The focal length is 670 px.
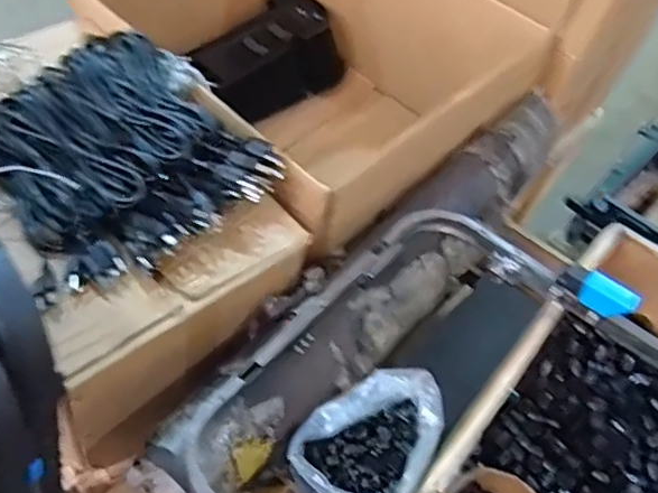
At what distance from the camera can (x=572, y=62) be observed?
113.0 centimetres

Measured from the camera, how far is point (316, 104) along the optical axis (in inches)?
51.51

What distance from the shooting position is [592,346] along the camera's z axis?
979 millimetres

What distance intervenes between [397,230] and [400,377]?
179 mm

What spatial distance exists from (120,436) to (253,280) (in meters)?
0.281

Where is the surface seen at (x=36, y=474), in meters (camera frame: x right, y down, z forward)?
(-0.298, 0.233, 0.650)

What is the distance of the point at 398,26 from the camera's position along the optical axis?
1327 millimetres

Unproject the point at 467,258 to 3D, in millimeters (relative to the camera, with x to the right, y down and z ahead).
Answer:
(187, 16, 943)

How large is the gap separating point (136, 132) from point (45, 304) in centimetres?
24.9

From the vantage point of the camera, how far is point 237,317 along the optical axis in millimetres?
788

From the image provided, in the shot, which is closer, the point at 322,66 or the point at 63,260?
the point at 63,260

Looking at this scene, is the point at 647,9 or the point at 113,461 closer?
the point at 113,461

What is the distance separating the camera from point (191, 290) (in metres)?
0.732

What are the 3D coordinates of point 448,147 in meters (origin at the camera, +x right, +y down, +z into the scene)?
(0.177, -0.150, 1.034)

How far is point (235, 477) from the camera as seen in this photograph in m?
0.711

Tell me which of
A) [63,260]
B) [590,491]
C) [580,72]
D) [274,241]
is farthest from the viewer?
[580,72]

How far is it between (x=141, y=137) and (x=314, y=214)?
0.235m

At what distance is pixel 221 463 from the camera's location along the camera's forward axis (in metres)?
0.677

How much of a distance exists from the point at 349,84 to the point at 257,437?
882 mm

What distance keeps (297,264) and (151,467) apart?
28.6cm

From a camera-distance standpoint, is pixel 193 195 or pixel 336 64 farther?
pixel 336 64

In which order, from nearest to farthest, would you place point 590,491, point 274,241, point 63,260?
point 63,260
point 274,241
point 590,491

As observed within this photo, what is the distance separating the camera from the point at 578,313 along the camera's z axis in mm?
851
